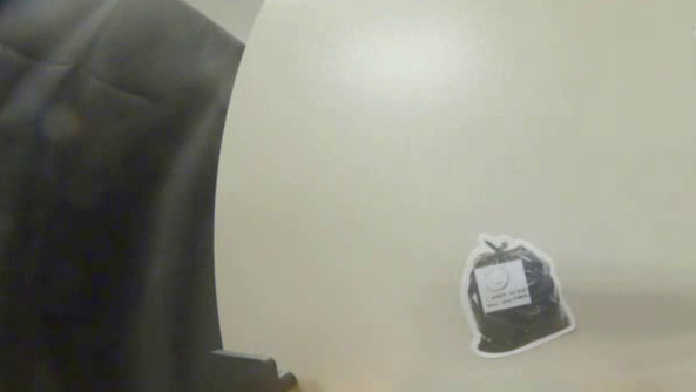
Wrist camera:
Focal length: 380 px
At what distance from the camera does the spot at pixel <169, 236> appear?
Approx. 30.4 inches.
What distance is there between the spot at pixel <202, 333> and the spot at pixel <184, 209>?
Approx. 12.0 inches.
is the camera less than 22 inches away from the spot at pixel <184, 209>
Nope.
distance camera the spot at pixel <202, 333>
Approx. 30.6 inches.
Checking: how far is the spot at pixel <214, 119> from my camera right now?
Approx. 35.7 inches.
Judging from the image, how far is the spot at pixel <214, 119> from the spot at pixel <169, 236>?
Approx. 13.0 inches.
